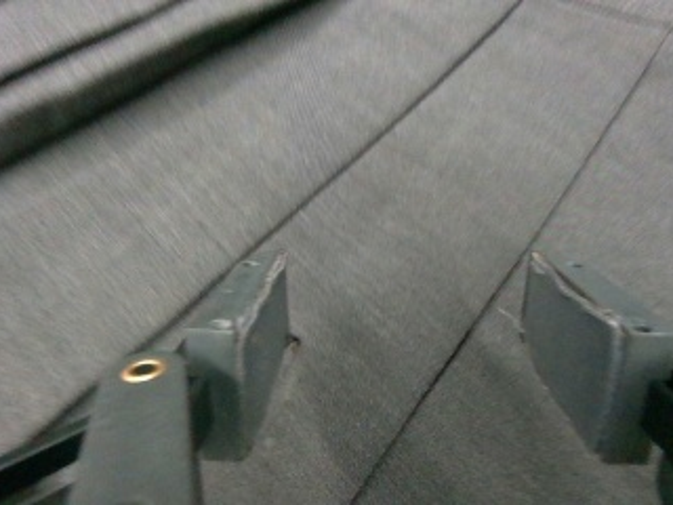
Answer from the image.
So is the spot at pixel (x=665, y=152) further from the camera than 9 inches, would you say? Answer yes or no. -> no
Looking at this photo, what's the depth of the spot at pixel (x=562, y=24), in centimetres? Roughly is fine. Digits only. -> 17
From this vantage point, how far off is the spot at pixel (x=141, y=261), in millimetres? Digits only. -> 142
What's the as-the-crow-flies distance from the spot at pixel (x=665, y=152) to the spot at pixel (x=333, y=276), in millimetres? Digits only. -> 110
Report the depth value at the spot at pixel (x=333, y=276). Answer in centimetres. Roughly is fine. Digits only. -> 13
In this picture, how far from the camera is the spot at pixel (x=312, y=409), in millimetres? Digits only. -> 118
